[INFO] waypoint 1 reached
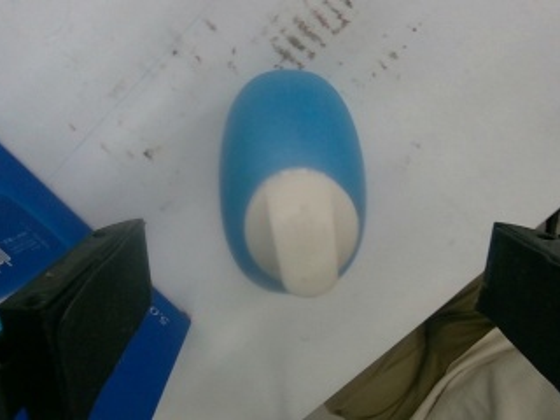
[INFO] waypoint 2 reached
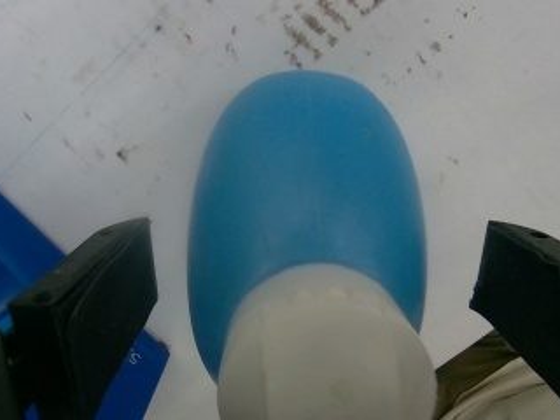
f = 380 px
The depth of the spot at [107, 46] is 0.213 m.
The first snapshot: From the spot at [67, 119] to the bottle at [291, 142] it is 0.232 m.
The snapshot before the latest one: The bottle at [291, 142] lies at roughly 0.117 m from the camera.
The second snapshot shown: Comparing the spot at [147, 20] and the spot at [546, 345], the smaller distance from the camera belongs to the spot at [546, 345].
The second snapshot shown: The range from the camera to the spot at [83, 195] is 0.236 m.
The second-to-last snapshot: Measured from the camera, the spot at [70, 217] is 0.283 m away.
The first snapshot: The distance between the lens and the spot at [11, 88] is 0.272 m.
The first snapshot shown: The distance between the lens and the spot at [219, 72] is 0.276 m.
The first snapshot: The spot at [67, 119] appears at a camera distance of 0.278 m.
